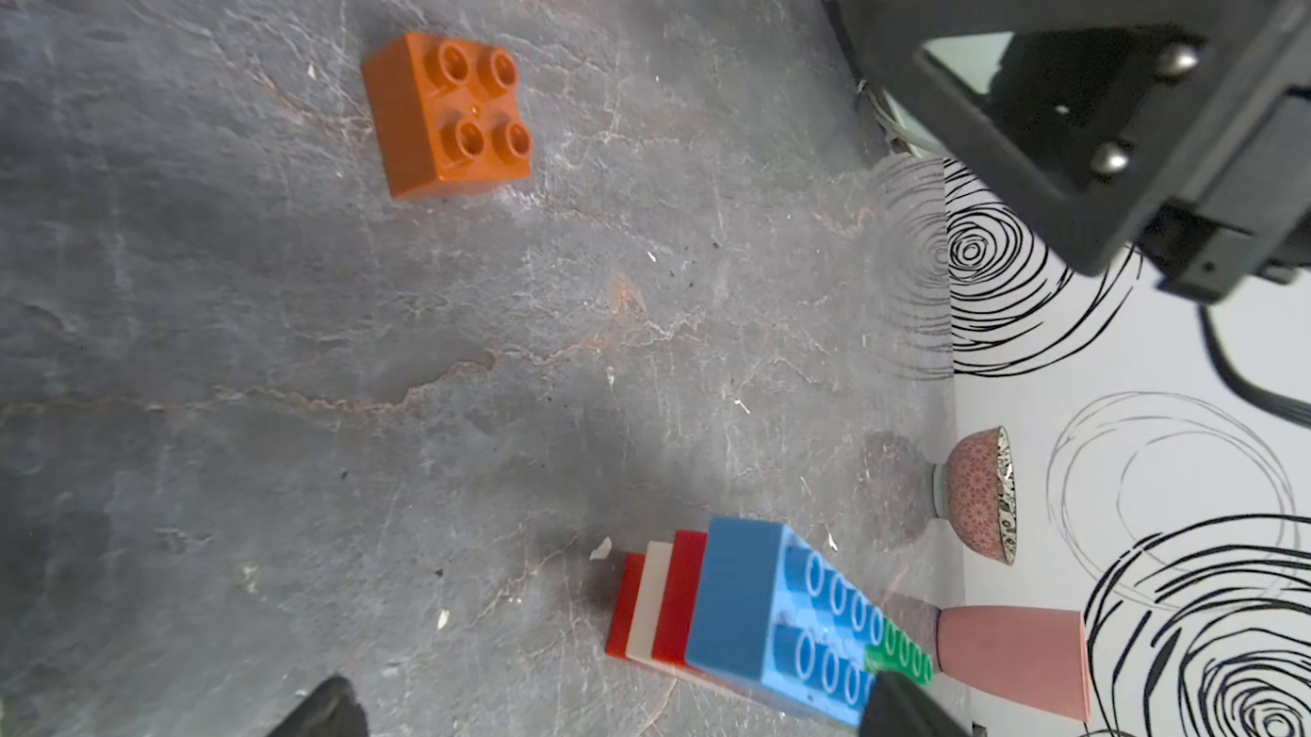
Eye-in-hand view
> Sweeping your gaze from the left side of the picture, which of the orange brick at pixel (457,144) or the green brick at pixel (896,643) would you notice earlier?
the orange brick
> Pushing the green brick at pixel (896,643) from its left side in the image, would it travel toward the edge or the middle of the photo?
the edge
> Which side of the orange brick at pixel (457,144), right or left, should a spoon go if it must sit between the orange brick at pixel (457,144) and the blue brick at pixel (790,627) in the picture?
right
